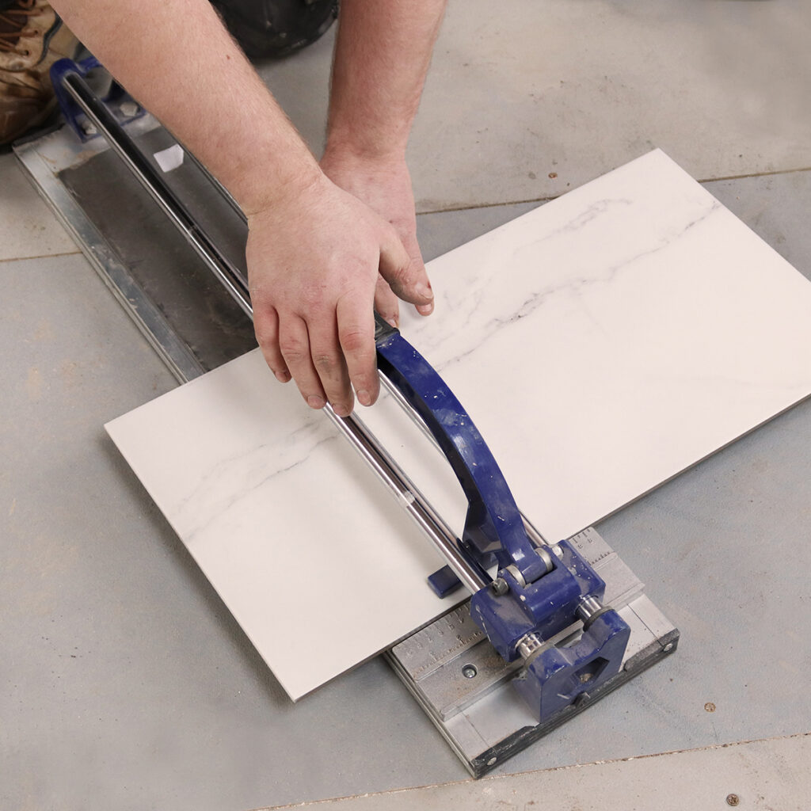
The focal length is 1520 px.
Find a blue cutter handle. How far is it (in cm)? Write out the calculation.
Pixel: (462, 457)
Endpoints: (377, 315), (531, 580)
Size in the image = sqrt((531 - 377)^2 + (580 - 315)^2) = 306 px
Actual size: about 24.6 cm
Depth = focal length * actual size / size in the image = 1520 * 24.6 / 306 = 122.2 cm
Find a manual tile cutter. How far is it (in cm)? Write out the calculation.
Pixel: (534, 580)
Endpoints: (66, 59), (587, 702)
Size in the image = sqrt((587 - 66)^2 + (702 - 59)^2) = 828 px
Actual size: about 68.6 cm
Depth = focal length * actual size / size in the image = 1520 * 68.6 / 828 = 125.9 cm
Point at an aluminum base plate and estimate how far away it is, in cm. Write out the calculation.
Pixel: (487, 679)
Endpoints: (424, 708), (652, 606)
Size in the image = sqrt((652 - 424)^2 + (708 - 606)^2) = 250 px
Actual size: about 21.1 cm
Depth = focal length * actual size / size in the image = 1520 * 21.1 / 250 = 128.3 cm
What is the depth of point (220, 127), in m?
1.269
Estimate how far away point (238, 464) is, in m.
1.403
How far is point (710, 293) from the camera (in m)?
1.503
